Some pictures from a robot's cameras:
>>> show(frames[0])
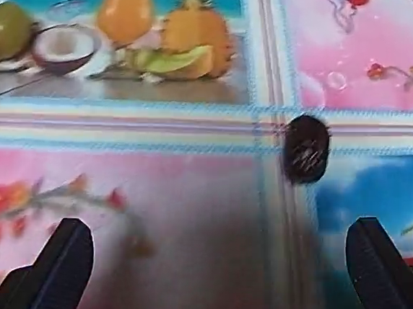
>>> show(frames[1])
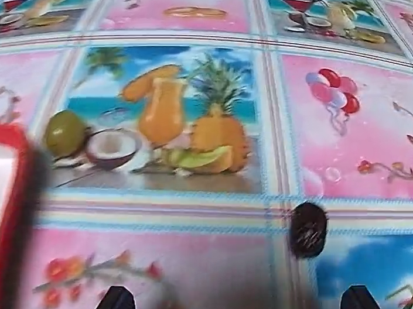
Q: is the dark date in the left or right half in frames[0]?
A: right
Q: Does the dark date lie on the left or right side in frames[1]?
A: right
